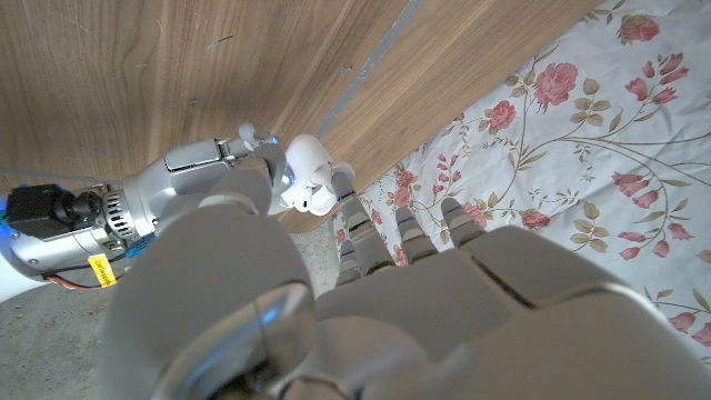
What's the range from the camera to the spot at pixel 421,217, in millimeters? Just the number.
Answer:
637
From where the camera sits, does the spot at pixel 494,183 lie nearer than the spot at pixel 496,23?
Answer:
no
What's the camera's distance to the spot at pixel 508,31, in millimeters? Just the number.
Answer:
389
